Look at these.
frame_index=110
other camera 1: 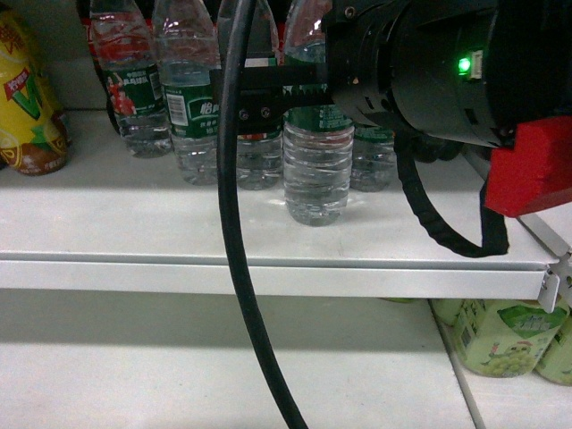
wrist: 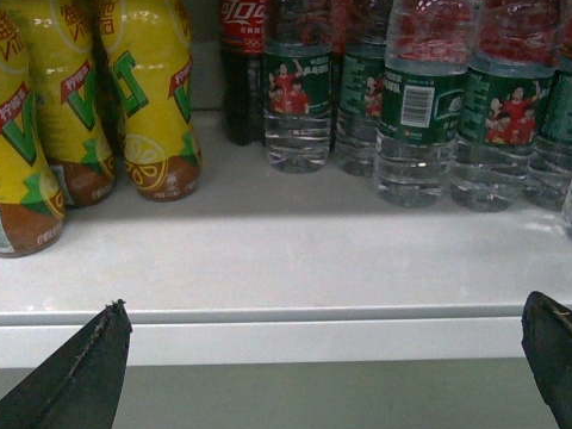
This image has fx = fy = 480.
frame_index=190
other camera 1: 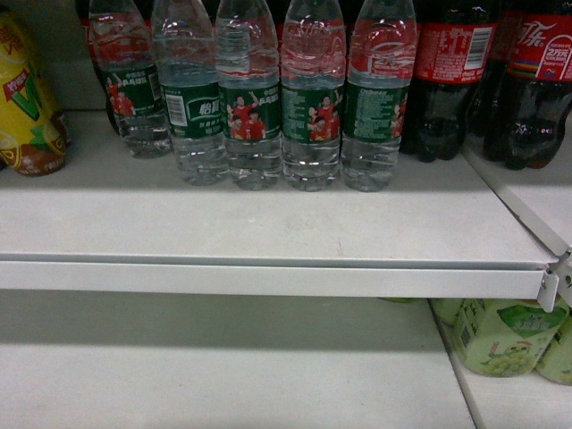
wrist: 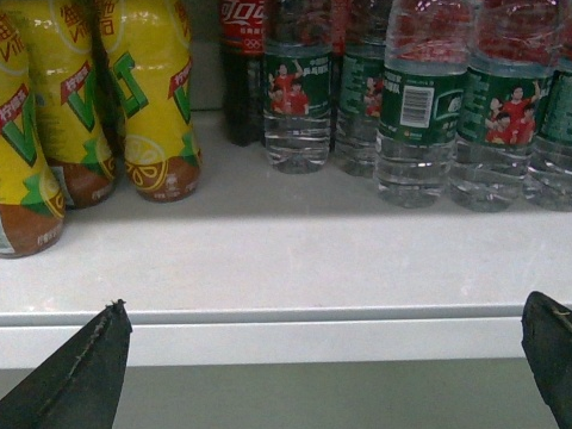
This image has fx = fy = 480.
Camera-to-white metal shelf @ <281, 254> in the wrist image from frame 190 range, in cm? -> The camera is 35.2cm from the white metal shelf @ <281, 254> in the wrist image from frame 190.
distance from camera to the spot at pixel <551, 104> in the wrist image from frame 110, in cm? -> I'd say 36.9cm.
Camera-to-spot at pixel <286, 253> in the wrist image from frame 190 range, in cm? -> That's 35.4cm.
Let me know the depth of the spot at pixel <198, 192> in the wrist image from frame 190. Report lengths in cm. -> 43.4cm from the camera.
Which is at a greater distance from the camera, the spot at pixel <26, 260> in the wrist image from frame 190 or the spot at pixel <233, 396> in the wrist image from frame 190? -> The spot at pixel <233, 396> in the wrist image from frame 190 is deeper.
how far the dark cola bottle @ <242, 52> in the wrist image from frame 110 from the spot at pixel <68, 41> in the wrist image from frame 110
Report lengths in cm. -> Just about 16.7cm.
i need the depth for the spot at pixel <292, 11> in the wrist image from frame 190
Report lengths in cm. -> About 39.1cm.
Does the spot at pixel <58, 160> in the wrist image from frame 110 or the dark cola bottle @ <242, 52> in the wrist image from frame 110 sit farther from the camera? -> The dark cola bottle @ <242, 52> in the wrist image from frame 110 is further away.
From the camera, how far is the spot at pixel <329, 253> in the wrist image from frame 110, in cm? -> 35.4cm, roughly.
